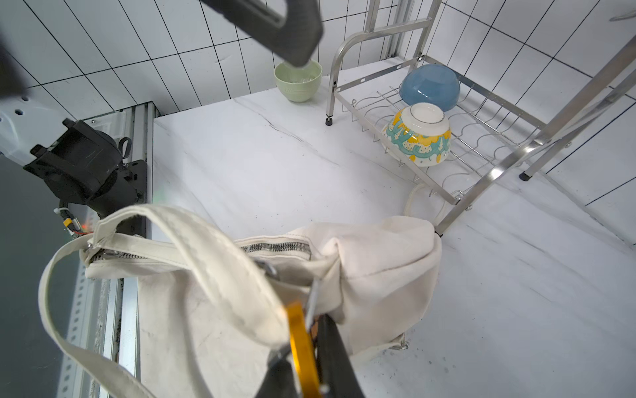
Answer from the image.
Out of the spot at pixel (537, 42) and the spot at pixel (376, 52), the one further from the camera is the spot at pixel (376, 52).
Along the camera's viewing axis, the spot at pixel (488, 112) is 0.481 m out.
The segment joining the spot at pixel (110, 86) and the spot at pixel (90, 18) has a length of 0.128 m.
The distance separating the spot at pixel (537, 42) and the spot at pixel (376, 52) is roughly 0.403 m.
